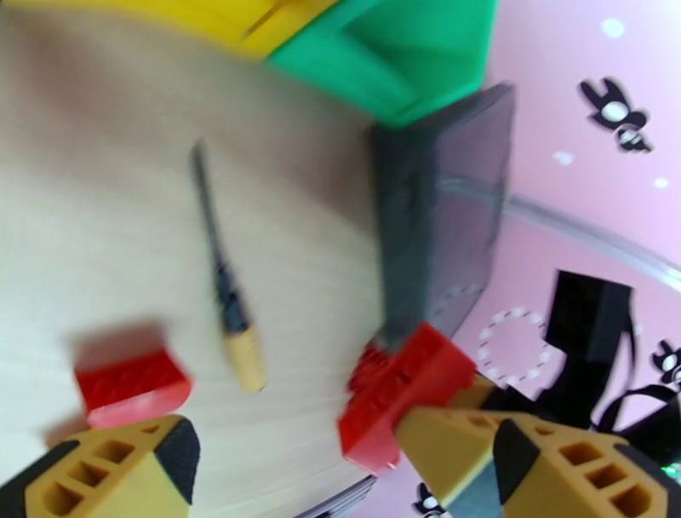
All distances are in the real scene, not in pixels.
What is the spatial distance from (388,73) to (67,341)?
0.216 meters

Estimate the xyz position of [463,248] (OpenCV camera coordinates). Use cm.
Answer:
(11.6, -1.7, 33.4)

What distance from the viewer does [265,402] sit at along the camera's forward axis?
27.9 centimetres

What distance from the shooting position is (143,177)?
13.9 centimetres

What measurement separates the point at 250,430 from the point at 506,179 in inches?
14.90

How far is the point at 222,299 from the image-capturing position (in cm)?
19.2

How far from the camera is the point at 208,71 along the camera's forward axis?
141mm

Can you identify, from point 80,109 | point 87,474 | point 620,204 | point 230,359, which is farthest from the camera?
point 620,204

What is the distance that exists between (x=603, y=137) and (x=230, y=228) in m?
0.486

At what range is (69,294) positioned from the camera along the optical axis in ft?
0.415

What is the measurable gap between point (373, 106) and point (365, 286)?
17.9 centimetres

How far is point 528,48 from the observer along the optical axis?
305mm

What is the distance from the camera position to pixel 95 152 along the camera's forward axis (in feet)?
0.380

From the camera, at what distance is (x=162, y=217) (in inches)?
6.12

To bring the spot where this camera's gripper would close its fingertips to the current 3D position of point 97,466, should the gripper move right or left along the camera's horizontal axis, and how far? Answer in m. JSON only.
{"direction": "left", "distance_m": 0.058}

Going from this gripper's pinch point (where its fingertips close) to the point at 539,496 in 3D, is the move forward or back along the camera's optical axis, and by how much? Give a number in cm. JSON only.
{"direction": "back", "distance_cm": 2.9}

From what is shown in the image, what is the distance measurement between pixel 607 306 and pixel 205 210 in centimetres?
20.8

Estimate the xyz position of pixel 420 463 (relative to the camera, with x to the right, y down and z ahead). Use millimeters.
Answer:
(29, 74, 117)

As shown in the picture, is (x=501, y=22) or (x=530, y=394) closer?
(x=501, y=22)

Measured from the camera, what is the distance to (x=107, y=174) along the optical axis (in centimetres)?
12.5

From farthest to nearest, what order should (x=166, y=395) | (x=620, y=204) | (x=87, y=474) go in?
1. (x=620, y=204)
2. (x=166, y=395)
3. (x=87, y=474)

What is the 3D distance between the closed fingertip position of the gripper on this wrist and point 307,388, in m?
0.245

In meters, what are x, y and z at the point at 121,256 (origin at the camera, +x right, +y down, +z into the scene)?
(-0.104, -0.005, 0.144)

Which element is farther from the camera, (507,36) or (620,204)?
(620,204)

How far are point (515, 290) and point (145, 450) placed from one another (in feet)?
2.580

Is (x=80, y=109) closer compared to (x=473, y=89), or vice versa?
(x=80, y=109)

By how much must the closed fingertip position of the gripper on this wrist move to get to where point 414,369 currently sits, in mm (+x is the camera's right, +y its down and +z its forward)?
(25, -9, 40)
